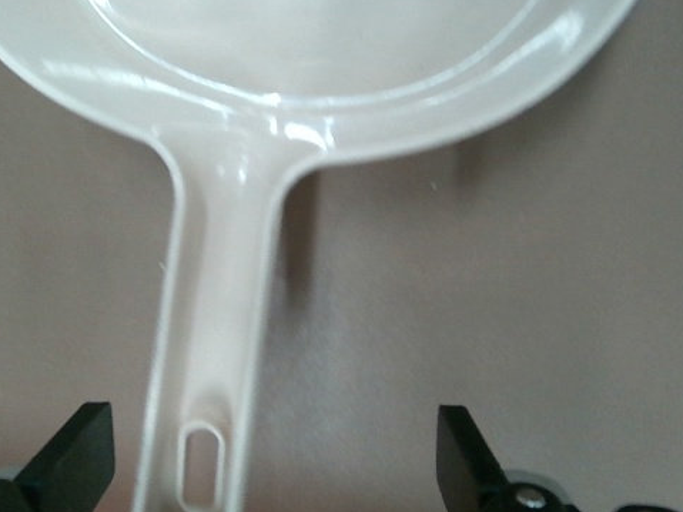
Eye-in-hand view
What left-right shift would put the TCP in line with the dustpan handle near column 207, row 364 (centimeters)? 2.0cm to the left, approximately.
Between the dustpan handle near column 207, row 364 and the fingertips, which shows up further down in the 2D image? The fingertips are further down in the 2D image.
